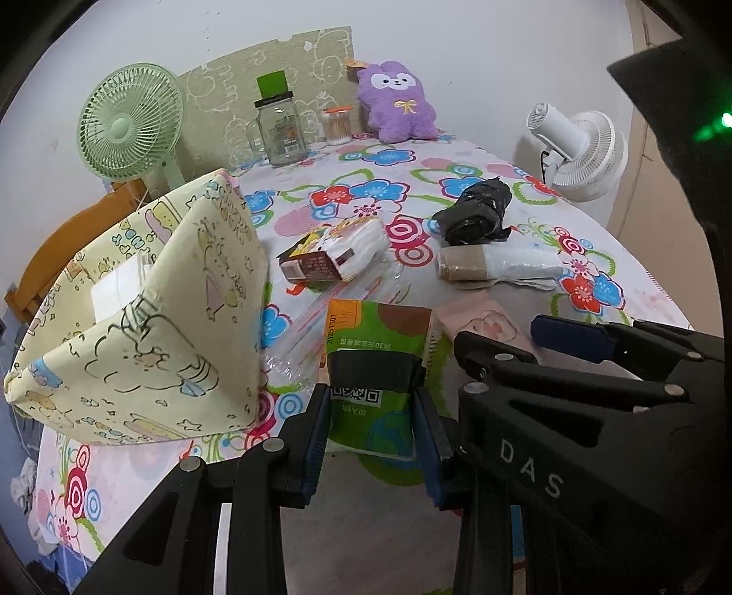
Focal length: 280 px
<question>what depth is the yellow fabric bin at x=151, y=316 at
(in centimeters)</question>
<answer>7.1 centimeters</answer>
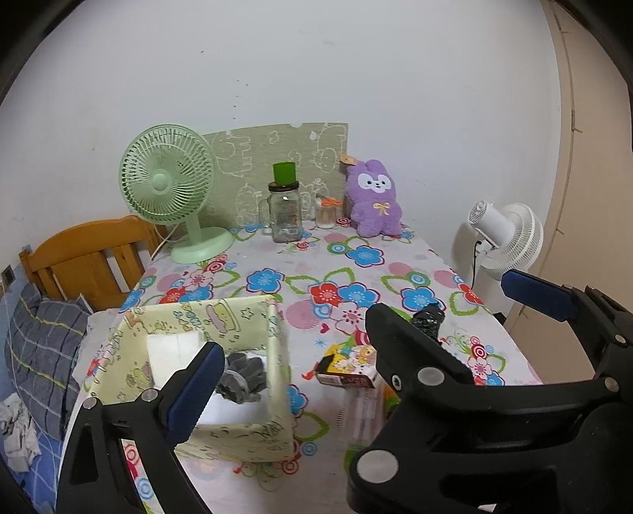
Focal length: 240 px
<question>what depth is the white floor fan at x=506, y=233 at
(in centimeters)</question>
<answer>60.2 centimeters</answer>
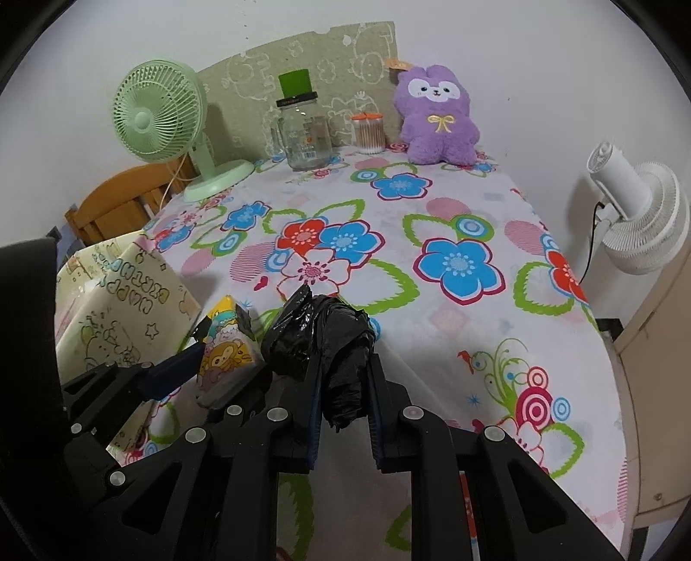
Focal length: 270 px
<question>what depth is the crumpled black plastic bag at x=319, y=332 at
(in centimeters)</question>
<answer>12.5 centimeters</answer>
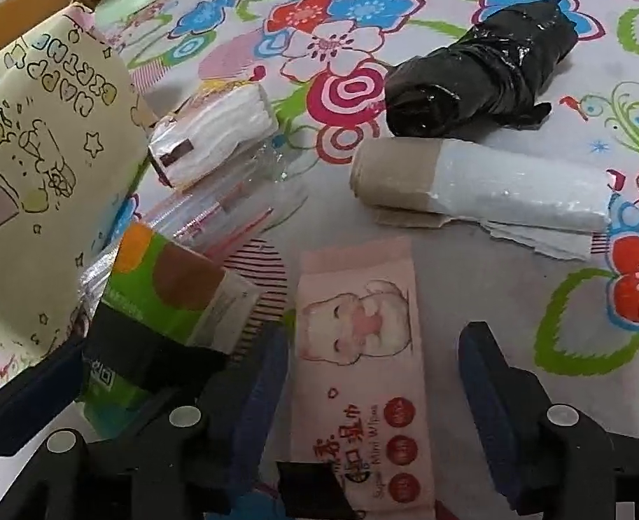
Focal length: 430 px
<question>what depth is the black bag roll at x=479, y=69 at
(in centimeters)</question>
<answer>13.4 centimeters</answer>
